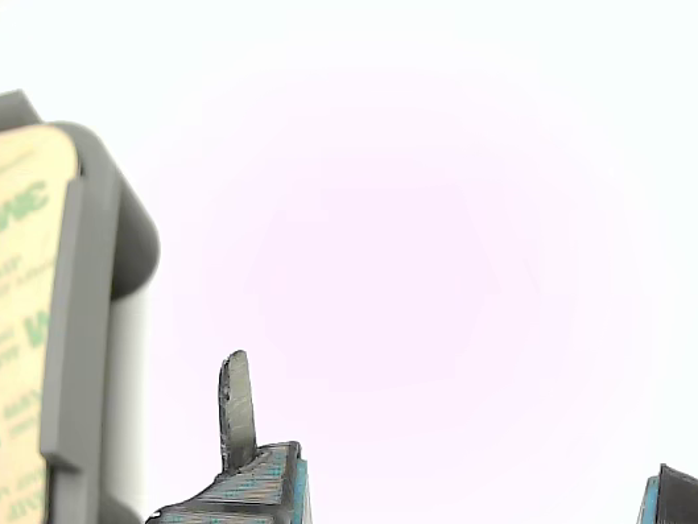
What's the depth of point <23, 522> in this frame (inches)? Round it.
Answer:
9 in.
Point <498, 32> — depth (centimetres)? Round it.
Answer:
It's about 34 cm away.
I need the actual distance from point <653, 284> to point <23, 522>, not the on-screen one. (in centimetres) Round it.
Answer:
Around 21 cm.
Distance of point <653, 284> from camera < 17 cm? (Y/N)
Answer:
N
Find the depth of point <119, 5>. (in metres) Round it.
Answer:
The depth is 0.39 m.
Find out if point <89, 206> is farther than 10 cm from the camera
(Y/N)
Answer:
Y
